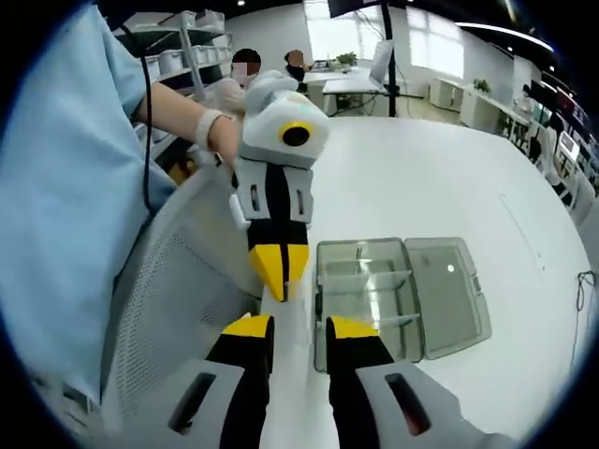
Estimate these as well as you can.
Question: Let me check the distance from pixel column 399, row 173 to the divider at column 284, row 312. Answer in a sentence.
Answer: The real-world distance between pixel column 399, row 173 and the divider at column 284, row 312 is approximately 37.6 cm.

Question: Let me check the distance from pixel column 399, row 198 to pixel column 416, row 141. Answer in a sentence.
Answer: The real-world distance between pixel column 399, row 198 and pixel column 416, row 141 is approximately 31.2 cm.

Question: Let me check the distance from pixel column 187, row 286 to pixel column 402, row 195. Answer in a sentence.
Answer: The real-world distance between pixel column 187, row 286 and pixel column 402, row 195 is approximately 40.4 cm.

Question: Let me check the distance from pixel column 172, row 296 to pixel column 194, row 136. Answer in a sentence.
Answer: The real-world distance between pixel column 172, row 296 and pixel column 194, row 136 is approximately 23.1 cm.

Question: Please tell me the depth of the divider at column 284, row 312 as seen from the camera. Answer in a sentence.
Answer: The depth of the divider at column 284, row 312 is 24.9 cm.

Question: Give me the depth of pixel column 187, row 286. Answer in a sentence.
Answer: In this image, the depth of pixel column 187, row 286 is roughly 22.2 cm.

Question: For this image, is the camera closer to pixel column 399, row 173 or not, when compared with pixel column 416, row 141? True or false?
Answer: true

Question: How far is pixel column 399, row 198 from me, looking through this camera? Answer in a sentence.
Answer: Seen from the camera, pixel column 399, row 198 lies at a depth of 35.1 cm.

